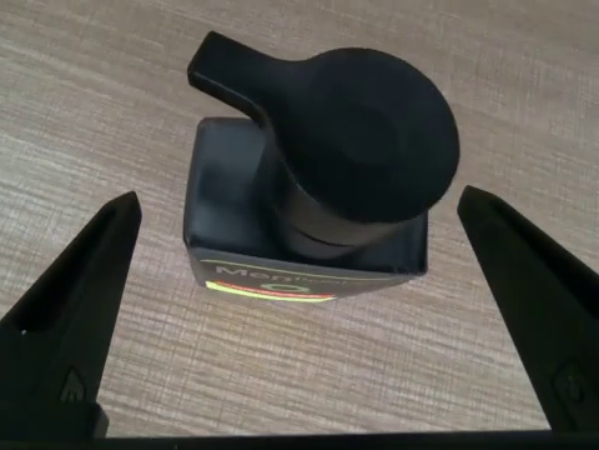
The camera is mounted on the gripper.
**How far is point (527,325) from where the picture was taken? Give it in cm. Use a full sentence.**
Looking through the camera, point (527,325) is about 9.7cm away.

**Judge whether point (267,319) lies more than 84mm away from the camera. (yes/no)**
yes

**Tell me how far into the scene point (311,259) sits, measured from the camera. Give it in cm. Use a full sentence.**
Along the camera's viewing axis, point (311,259) is 9.3cm out.

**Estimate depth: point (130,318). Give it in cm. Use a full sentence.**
Looking through the camera, point (130,318) is about 17.6cm away.

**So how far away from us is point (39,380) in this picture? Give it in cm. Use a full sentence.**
The distance between the lens and point (39,380) is 6.3cm.

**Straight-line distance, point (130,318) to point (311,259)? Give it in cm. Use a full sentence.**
The estimated distance from point (311,259) to point (130,318) is 11.8cm.

